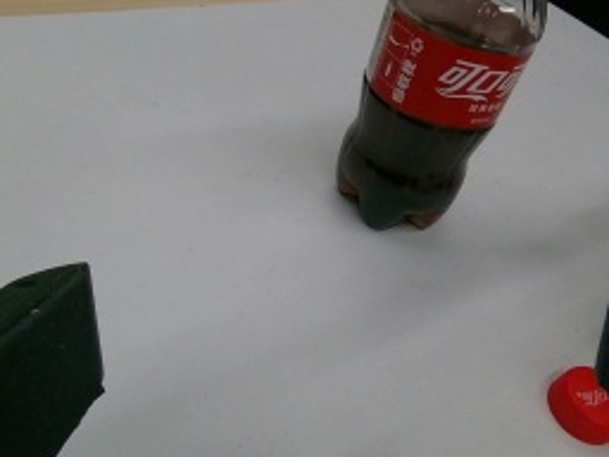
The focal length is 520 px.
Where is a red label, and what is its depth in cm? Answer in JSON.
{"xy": [441, 79], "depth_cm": 19.6}
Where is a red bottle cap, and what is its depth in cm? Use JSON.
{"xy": [593, 415], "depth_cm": 20.0}
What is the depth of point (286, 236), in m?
0.243
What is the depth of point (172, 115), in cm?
28.6
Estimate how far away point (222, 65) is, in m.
0.330
